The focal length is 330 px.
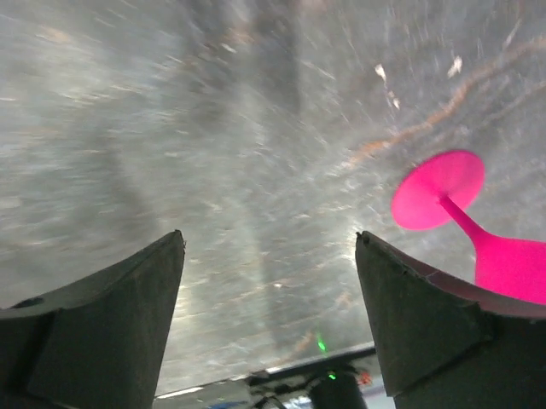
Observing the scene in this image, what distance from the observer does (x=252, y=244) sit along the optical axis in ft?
0.82

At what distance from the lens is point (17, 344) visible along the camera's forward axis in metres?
0.05

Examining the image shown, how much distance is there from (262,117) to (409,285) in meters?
0.13

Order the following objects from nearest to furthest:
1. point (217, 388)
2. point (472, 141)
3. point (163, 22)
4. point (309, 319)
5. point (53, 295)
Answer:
1. point (53, 295)
2. point (163, 22)
3. point (472, 141)
4. point (309, 319)
5. point (217, 388)

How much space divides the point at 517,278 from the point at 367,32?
0.15 meters

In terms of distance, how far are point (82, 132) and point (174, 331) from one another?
0.20 m

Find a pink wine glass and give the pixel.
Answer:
(439, 192)

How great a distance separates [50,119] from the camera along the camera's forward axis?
0.16m

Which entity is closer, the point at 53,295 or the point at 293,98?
the point at 53,295

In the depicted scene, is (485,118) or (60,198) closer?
(60,198)

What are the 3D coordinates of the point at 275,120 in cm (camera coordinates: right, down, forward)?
(0.1, -4.9, 19.0)

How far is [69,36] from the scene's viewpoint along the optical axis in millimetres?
145

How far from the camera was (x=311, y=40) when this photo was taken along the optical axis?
167 millimetres

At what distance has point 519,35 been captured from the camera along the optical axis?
18.9 cm

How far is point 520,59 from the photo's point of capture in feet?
0.65

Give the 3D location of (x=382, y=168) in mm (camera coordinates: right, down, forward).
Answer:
(76, -26, 230)

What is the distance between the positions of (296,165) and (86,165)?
0.12 meters

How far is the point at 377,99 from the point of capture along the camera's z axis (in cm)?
19.5
